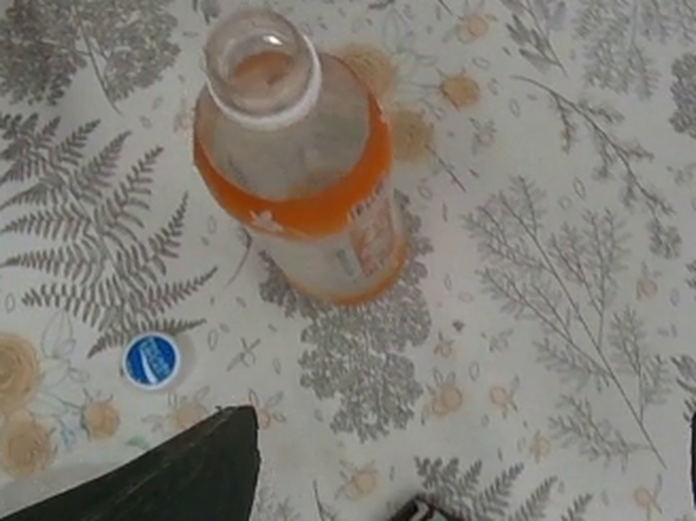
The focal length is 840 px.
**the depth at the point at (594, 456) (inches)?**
approximately 15.9 in

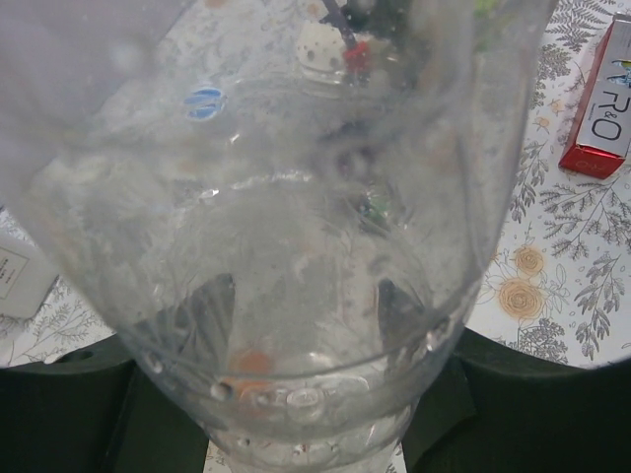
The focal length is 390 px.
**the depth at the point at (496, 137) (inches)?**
approximately 17.4 in

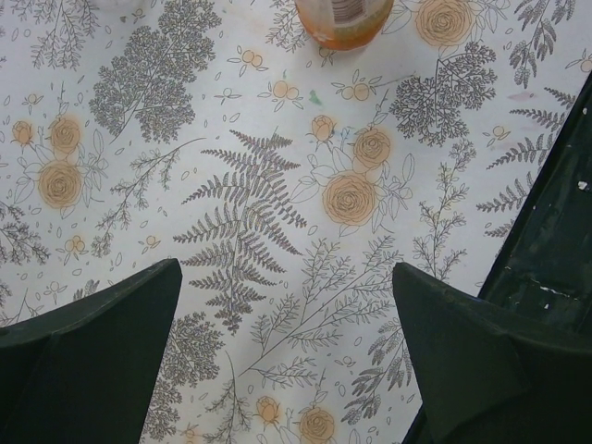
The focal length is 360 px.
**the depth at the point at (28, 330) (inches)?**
approximately 2.9 in

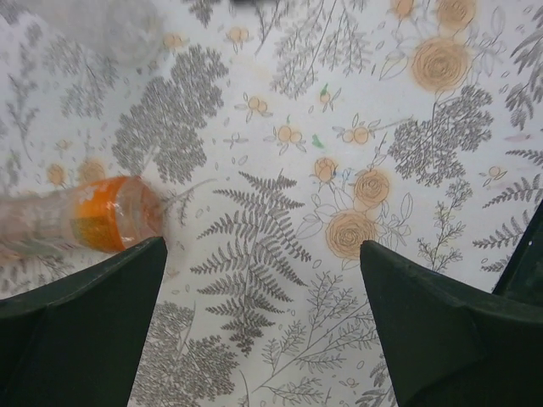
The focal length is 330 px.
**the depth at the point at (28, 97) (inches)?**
approximately 12.5 in

